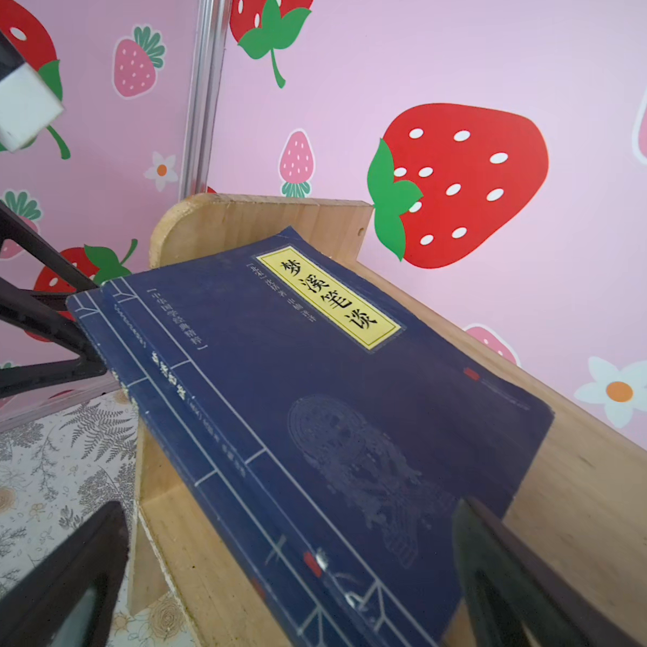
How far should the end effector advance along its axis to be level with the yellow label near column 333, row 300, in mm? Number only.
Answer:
120
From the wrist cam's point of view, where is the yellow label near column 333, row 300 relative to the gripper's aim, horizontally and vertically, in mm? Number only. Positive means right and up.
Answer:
26, 5
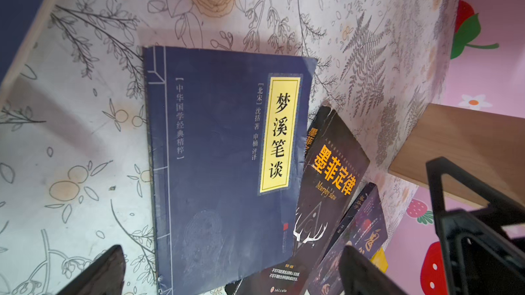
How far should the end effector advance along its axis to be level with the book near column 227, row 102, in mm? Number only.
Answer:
80
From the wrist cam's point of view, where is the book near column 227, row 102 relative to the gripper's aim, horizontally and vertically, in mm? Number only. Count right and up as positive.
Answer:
-2, 38
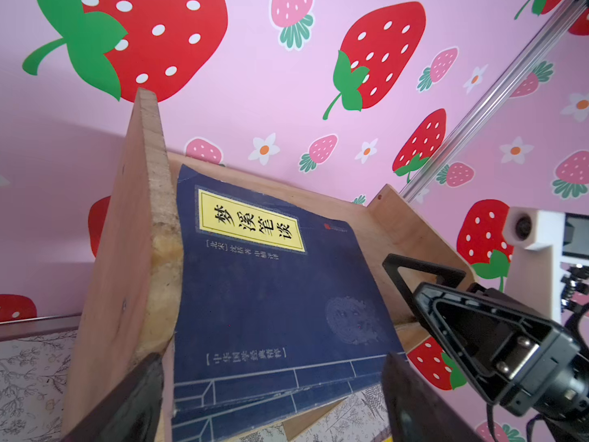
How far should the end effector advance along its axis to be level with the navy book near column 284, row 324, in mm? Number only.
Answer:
62
